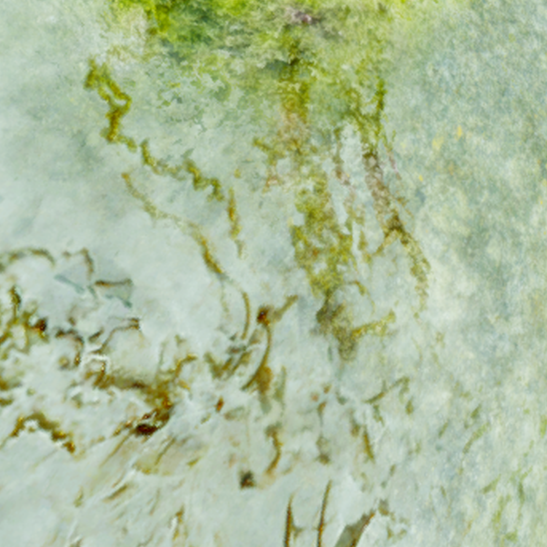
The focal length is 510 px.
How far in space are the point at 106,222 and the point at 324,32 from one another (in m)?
1.43

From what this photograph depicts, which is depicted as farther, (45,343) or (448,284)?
(448,284)

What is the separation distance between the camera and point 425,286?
99.6 inches

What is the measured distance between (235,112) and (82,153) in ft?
2.28

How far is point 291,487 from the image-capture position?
227cm

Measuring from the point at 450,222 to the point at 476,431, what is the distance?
1074 mm

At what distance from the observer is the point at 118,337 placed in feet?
7.26

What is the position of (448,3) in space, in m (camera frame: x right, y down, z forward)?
(1.04, -1.59, 2.79)

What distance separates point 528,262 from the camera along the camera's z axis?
2.77 metres

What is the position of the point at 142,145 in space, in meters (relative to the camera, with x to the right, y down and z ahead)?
(-0.57, -0.58, 2.32)

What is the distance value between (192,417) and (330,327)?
0.70 meters

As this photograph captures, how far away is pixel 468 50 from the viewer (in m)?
2.77

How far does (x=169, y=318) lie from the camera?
2.25 metres

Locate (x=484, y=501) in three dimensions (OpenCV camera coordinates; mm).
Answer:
(1063, 1133, 2546)

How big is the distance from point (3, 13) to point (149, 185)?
3.03 feet

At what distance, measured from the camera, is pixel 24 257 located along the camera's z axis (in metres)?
2.18

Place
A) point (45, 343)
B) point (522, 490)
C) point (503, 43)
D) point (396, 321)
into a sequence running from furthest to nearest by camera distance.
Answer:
point (503, 43)
point (522, 490)
point (396, 321)
point (45, 343)

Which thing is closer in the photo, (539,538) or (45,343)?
(45,343)

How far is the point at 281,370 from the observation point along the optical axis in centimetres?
232

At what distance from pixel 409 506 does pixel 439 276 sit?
109 cm

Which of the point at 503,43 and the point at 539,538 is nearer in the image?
the point at 539,538

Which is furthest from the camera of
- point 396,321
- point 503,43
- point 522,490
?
point 503,43

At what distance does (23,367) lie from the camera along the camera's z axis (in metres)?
2.15
